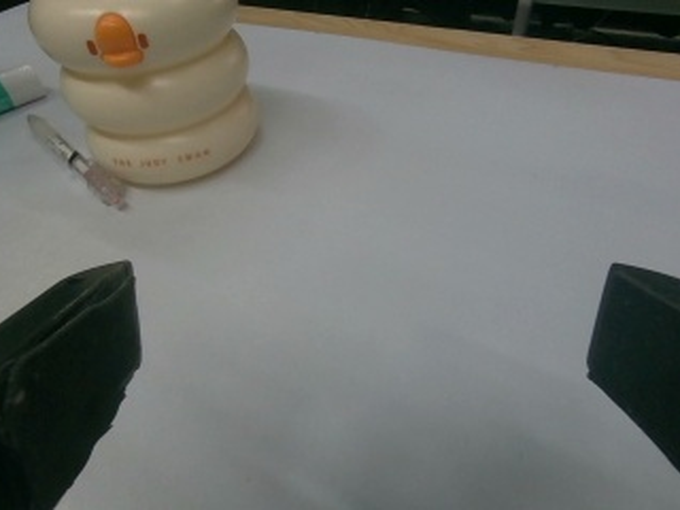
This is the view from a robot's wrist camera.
| proximity winner the surface at <192, 283> vs the surface at <610, 28> | The surface at <192, 283>. |
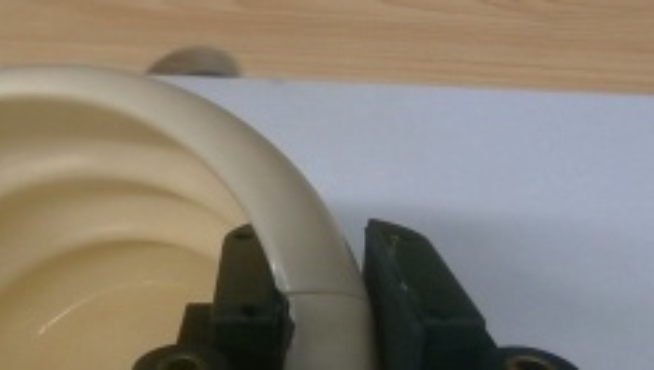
| proximity winner the surface at <450, 88> vs the surface at <284, 60> | The surface at <450, 88>. |
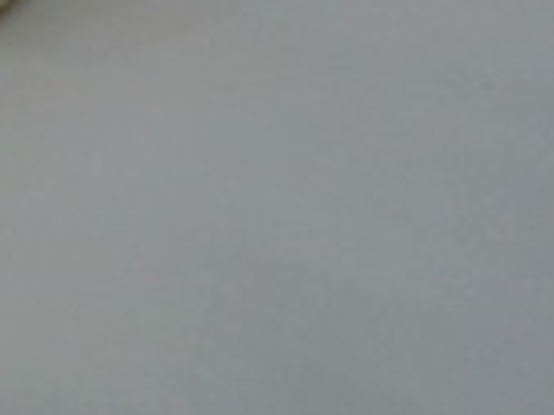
| proximity winner the surface at <379, 2> vs the surface at <531, 232> | The surface at <531, 232>. |
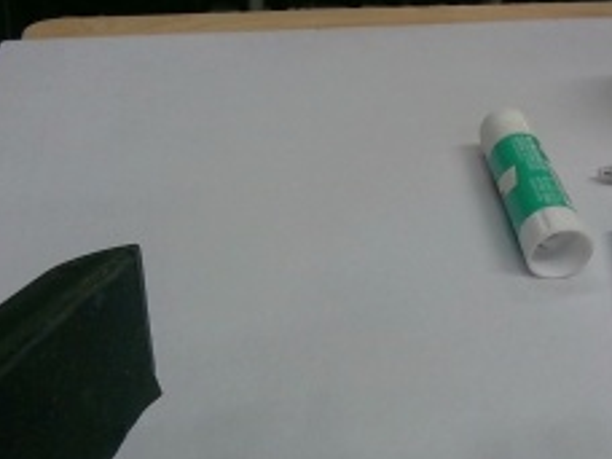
| proximity winner the surface at <449, 30> vs the surface at <441, 261> | The surface at <441, 261>. |
